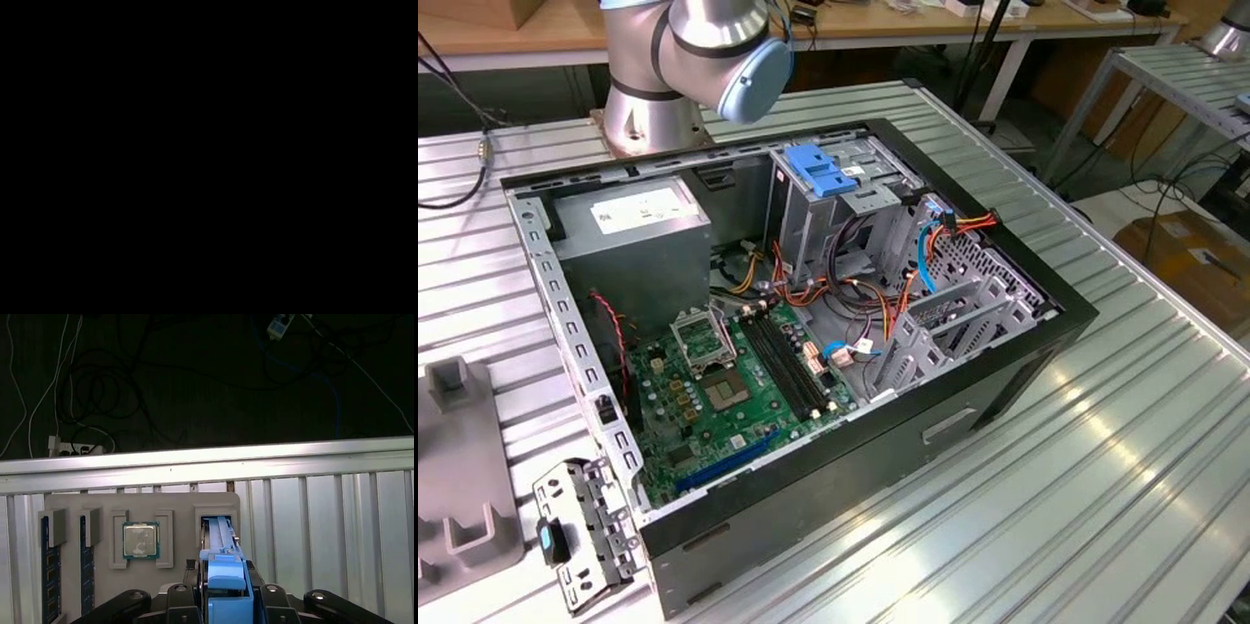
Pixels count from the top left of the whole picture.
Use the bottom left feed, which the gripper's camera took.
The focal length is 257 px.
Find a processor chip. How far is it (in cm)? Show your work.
Location: (141, 540)
Edges: (122, 541), (159, 541)
Apparent size = 159 - 122 = 37 px
Physical size ~ 3.7 cm
Depth = focal length * physical size / apparent size = 257 * 3.7 / 37 = 25.7 cm
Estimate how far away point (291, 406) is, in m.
1.120
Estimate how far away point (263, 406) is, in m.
1.116
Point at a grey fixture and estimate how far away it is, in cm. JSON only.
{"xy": [71, 503], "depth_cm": 27.0}
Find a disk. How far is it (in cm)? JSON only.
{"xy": [219, 536], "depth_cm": 18.8}
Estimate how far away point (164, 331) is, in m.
1.098
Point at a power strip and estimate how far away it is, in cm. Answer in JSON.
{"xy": [74, 450], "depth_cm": 108.6}
